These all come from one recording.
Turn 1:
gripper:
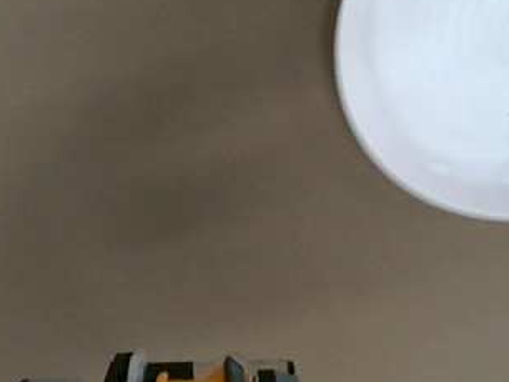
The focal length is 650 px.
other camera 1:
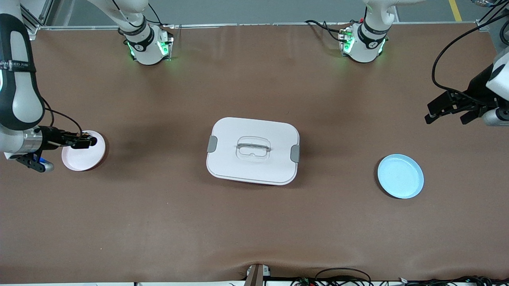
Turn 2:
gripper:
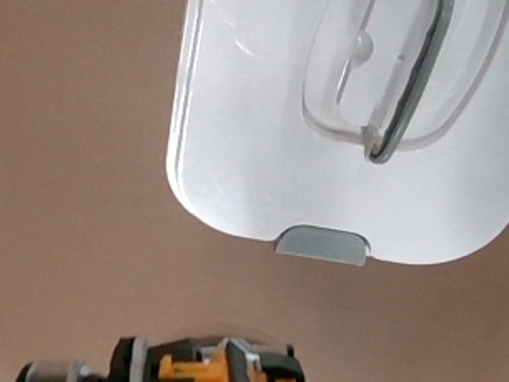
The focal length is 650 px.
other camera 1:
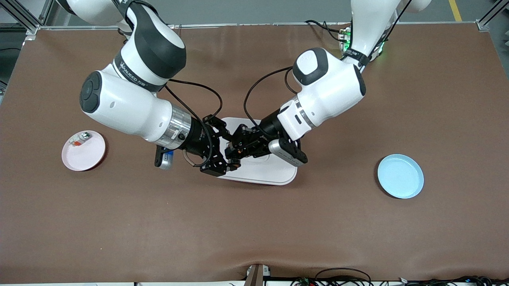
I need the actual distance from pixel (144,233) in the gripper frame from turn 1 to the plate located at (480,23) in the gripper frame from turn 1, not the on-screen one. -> About 20 centimeters
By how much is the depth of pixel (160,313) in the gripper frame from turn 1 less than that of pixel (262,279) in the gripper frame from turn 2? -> 34 centimeters
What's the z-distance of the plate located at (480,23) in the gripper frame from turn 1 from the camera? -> About 30 centimeters
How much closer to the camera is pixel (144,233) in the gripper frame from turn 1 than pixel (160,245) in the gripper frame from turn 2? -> 33 centimeters
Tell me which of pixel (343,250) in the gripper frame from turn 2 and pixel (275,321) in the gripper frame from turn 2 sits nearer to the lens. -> Pixel (343,250) in the gripper frame from turn 2
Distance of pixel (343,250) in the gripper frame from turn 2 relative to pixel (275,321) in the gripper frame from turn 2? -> About 34 centimeters
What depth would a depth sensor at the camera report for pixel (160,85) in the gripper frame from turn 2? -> About 56 centimeters
